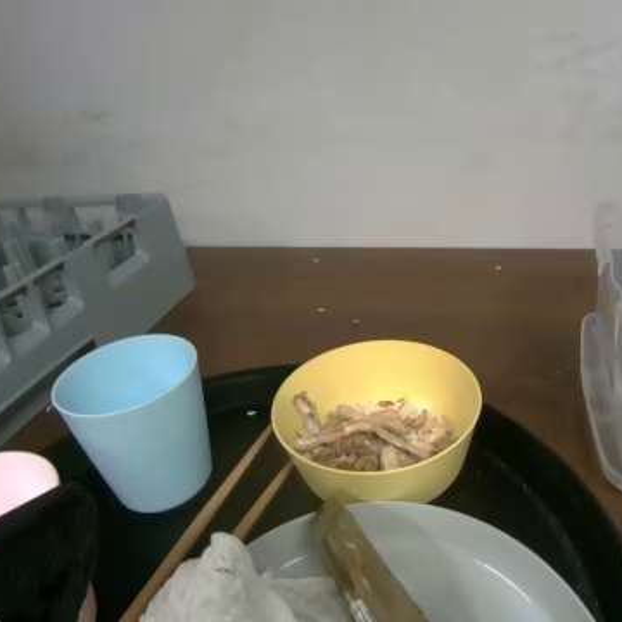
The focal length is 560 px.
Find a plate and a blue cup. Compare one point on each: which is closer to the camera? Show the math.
Plate: pixel (476, 579), depth ≈ 26.2 cm
Blue cup: pixel (126, 391), depth ≈ 33.9 cm
Compare the depths: 26.2 < 33.9
Closer: plate
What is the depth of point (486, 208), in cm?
60.0
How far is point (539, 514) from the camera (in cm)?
29.8
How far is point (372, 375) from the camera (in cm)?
37.8
